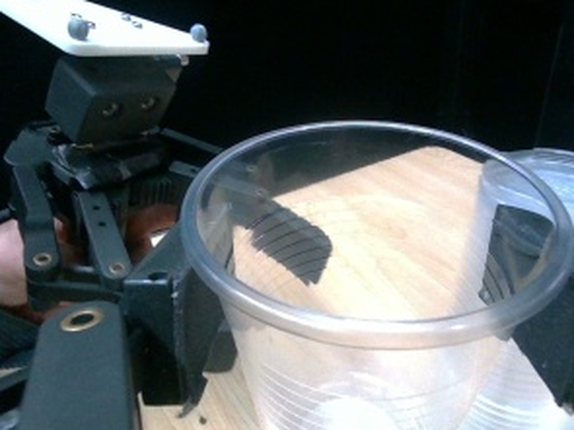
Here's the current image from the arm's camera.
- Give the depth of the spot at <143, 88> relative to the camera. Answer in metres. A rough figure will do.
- 0.17 metres
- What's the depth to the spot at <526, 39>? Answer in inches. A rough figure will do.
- 46 inches
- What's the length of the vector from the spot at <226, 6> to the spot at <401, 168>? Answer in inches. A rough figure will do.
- 35 inches
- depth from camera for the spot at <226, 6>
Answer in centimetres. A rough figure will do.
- 86 centimetres
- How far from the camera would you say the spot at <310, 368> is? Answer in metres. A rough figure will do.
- 0.06 metres
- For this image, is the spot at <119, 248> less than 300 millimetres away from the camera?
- yes
